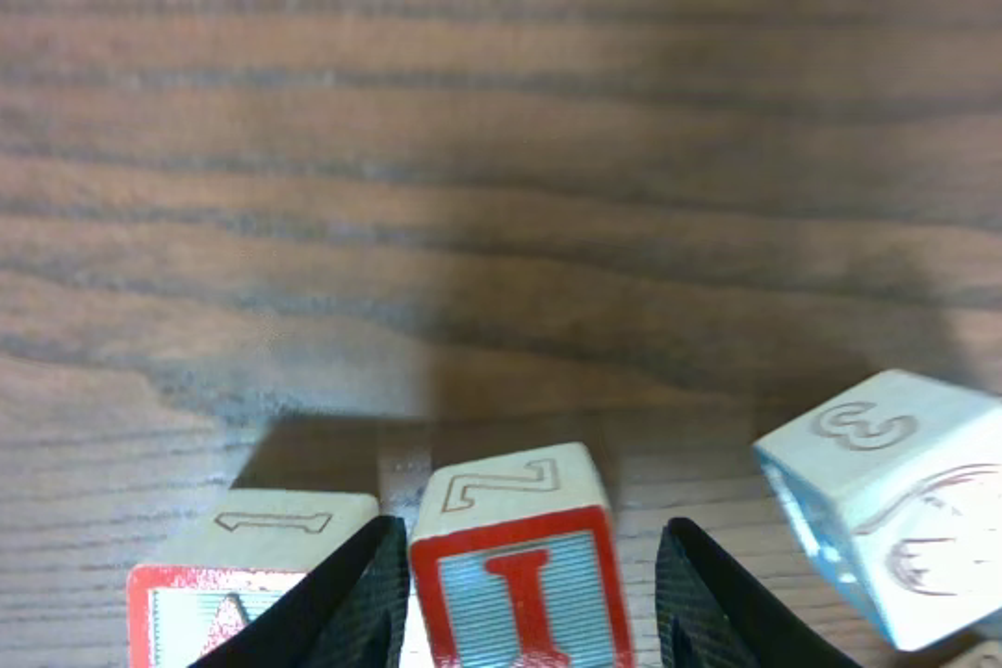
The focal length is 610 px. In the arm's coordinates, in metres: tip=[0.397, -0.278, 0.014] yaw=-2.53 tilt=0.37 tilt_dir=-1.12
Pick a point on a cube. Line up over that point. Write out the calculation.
Cube: pixel (904, 470)
Spot straight below the gripper: (522, 547)
Error right in the image ≈ 0.056 m
Error up in the image ≈ 0.015 m
Image right, in the arm's axes = (cos(yaw), sin(yaw)) = (cos(-2.53), sin(-2.53)) = (-0.819, -0.574)
Image up, in the arm's axes = (-sin(yaw), cos(yaw)) = (0.574, -0.819)
Move = error right · image right + error up · image up = 0.056 · (-0.819, -0.574) + 0.015 · (0.574, -0.819) = (-0.037, -0.044) m
New position = tip + move = (0.397, -0.278) + (-0.037, -0.044) = (0.360, -0.322) m
Length of the move = √((-0.037)² + (-0.044)²) = 0.057 m
Lined up already (within 0.02 m)? 0.057 ≥ 0.02, so no
